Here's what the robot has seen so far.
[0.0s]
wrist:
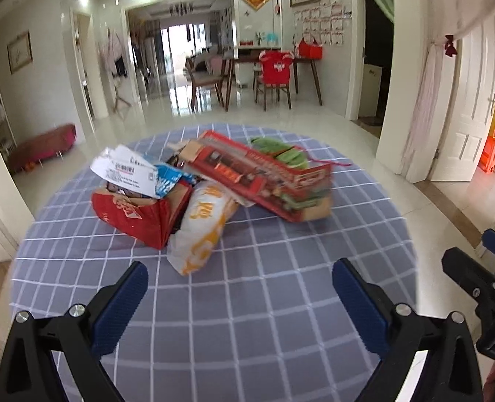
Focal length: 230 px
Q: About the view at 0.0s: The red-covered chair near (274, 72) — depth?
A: around 2487 millimeters
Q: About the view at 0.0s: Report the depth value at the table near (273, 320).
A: around 156 millimeters
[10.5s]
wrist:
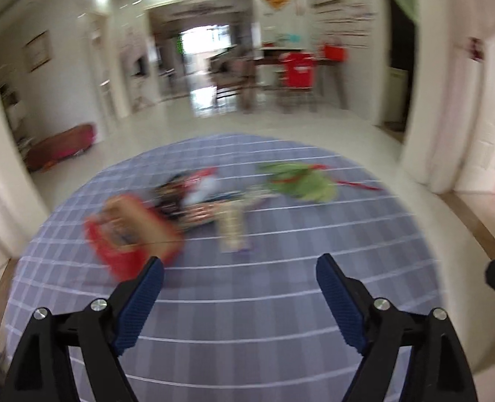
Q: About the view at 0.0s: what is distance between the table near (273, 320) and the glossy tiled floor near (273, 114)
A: around 2826 millimeters
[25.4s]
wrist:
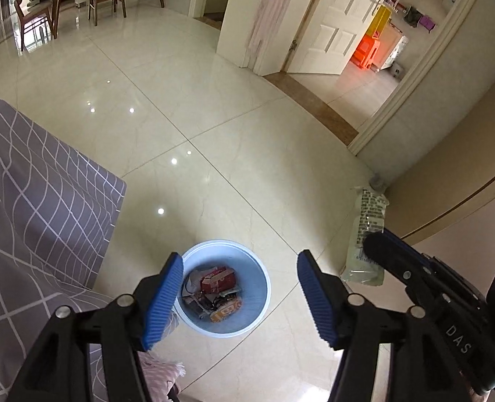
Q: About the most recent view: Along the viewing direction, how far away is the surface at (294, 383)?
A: around 640 millimeters
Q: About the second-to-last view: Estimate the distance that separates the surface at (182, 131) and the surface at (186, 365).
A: around 2663 millimeters
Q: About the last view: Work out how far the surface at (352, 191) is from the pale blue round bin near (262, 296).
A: around 863 millimeters
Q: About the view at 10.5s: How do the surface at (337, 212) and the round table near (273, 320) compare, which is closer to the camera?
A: the round table near (273, 320)
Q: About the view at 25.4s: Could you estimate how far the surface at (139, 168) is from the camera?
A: around 877 millimeters
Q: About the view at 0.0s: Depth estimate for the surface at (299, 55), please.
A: around 2749 millimeters
